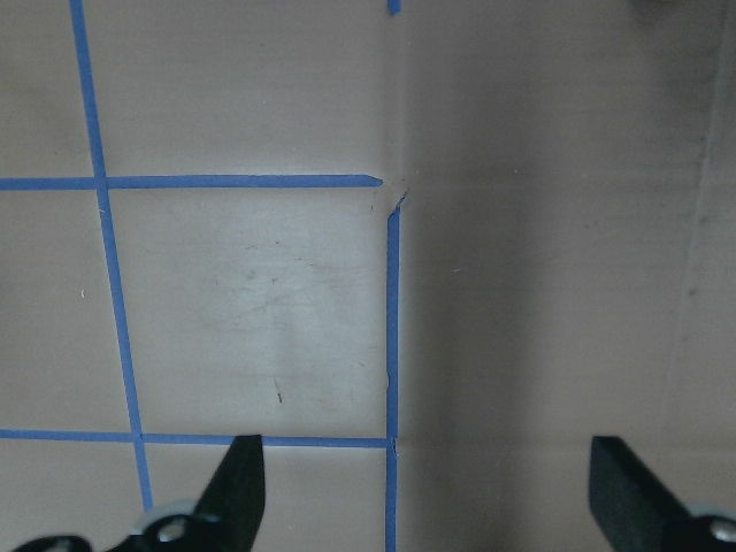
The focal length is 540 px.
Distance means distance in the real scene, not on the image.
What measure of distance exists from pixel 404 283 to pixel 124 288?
23.9cm

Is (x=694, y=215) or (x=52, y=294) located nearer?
(x=694, y=215)

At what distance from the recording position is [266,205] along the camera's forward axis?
435 millimetres

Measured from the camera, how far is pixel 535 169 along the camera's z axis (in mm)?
418

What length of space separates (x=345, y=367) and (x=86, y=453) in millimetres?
266

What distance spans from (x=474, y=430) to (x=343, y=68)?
1.069 ft

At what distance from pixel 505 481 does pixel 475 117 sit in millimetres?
326

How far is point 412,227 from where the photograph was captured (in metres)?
0.435

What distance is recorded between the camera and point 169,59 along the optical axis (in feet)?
1.332

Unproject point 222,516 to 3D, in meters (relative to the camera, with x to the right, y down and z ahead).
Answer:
(-0.029, 0.046, 0.102)

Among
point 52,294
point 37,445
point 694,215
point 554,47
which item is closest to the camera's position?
point 554,47

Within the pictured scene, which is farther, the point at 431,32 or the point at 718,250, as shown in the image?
the point at 718,250

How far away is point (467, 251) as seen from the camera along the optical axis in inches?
17.26

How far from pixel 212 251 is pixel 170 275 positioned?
1.70 inches

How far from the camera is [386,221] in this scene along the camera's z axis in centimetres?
43.4

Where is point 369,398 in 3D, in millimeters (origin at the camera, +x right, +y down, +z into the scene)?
(-7, 110, 479)

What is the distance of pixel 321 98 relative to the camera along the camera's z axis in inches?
16.14

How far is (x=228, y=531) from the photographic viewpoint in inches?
3.99

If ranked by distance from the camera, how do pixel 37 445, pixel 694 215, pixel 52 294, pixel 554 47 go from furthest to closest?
pixel 37 445
pixel 52 294
pixel 694 215
pixel 554 47

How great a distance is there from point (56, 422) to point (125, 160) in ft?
0.854

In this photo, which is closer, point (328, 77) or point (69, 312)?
point (328, 77)

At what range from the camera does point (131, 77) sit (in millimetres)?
411

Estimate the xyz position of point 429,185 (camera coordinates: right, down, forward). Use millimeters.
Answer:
(41, -71, 425)
